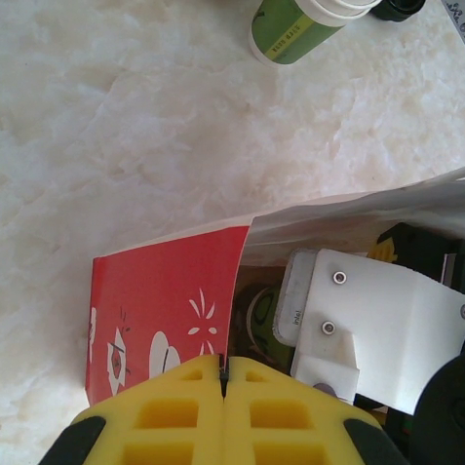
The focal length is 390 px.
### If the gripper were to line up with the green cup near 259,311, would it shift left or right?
Right

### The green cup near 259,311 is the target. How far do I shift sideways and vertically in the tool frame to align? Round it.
3 cm right and 11 cm down

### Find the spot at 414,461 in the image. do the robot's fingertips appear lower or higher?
Higher

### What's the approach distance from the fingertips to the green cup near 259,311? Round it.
18 cm

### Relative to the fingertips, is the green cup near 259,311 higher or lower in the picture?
Higher

